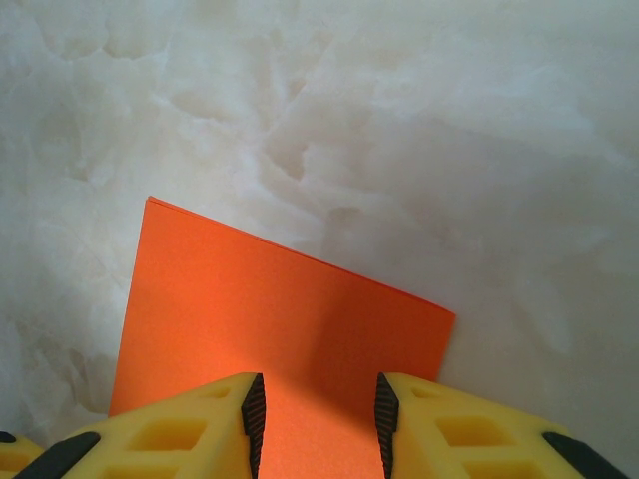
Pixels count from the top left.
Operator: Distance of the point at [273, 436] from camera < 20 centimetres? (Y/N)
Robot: Y
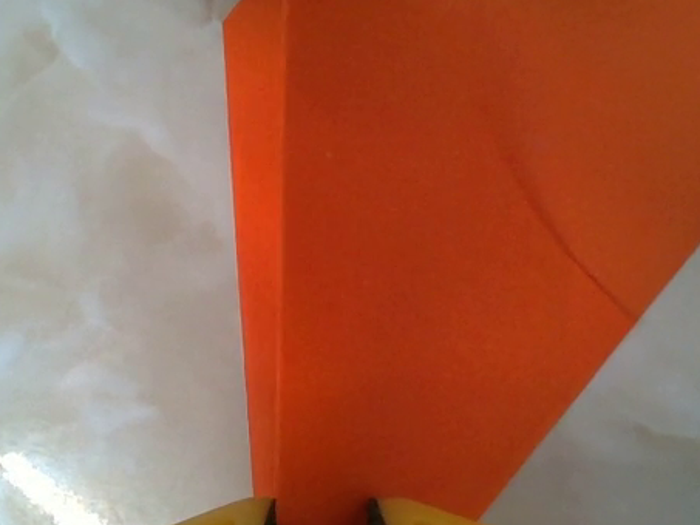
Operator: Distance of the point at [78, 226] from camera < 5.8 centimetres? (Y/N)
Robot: N
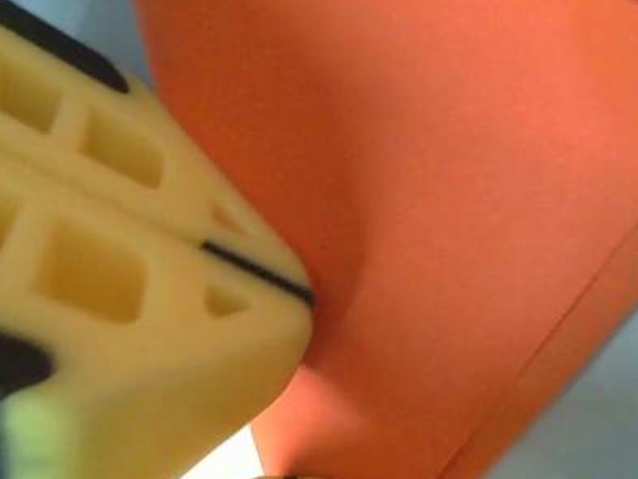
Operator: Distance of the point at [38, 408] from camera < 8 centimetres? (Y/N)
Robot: Y
